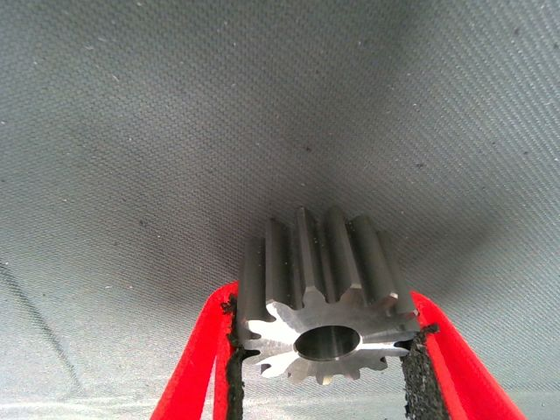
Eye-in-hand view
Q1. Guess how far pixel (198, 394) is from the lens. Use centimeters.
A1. Maybe 6.5 cm.

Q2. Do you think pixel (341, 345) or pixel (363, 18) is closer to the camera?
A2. Pixel (363, 18) is closer.

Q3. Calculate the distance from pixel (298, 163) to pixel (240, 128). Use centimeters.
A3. About 1.5 cm.

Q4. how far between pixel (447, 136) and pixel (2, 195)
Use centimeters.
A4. They're about 9.9 cm apart.

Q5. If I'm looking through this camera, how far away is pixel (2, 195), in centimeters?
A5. Around 7.6 cm.

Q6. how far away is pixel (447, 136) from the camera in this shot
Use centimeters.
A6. Depth: 7.2 cm.

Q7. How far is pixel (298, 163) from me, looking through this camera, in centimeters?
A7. 7.4 cm or so.

